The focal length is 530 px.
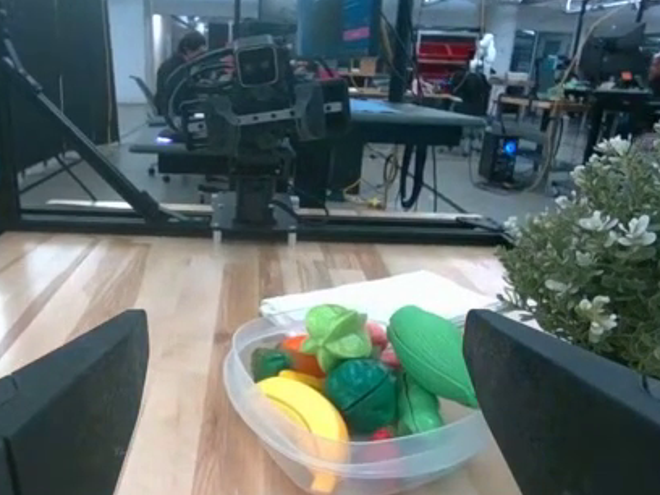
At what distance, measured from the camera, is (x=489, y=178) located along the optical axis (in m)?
4.692

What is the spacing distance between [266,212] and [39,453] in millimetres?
705

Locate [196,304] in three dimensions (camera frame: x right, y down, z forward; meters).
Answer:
(-0.140, 0.060, 0.540)

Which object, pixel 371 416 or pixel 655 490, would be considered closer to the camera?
pixel 655 490

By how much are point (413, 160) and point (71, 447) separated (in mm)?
1536

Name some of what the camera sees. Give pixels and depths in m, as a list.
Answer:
- tupperware [266,416]: 0.324 m

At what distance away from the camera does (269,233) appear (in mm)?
745

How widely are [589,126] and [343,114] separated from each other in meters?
4.340

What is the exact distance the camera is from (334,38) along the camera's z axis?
1.152 m

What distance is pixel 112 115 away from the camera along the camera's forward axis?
13.392ft

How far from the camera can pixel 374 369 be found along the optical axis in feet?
1.173

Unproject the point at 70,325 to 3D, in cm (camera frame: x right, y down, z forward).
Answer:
(-24.6, 7.5, 47.2)

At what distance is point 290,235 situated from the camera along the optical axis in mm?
749

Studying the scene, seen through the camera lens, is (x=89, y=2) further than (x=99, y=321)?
Yes

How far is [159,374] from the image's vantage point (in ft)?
1.362

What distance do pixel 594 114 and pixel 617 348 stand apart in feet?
14.935

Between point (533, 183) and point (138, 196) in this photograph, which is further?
point (533, 183)

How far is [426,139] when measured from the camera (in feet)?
4.058
